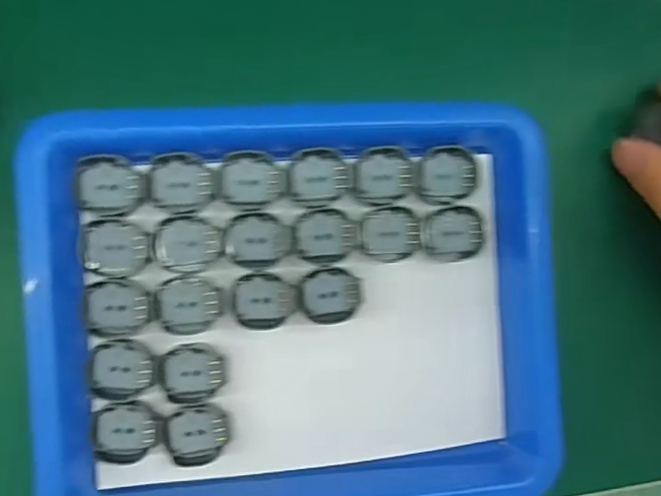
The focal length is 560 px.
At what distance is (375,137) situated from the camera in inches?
10.49

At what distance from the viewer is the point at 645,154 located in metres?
0.262

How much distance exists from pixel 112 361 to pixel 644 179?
0.252 m

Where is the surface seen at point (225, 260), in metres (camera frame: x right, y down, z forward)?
(-0.045, 0.005, 0.242)

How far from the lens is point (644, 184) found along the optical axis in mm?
263

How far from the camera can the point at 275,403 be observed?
0.249 metres

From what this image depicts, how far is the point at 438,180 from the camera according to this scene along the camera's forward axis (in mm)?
257

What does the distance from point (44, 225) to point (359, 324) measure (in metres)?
0.139

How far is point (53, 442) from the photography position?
214mm

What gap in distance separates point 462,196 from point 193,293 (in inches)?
5.04

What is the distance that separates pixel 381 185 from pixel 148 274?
109 mm

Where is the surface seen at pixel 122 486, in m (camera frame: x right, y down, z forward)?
(-0.091, 0.104, 0.239)

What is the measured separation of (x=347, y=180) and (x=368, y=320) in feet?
0.215

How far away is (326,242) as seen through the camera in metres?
0.249

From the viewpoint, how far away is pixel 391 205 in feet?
0.830

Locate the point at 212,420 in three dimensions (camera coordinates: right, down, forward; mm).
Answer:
(-51, 74, 238)

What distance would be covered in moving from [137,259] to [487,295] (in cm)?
15.9

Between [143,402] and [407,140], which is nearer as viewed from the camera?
[143,402]

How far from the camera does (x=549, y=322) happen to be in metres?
0.245

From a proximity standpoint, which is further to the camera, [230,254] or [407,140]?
[407,140]
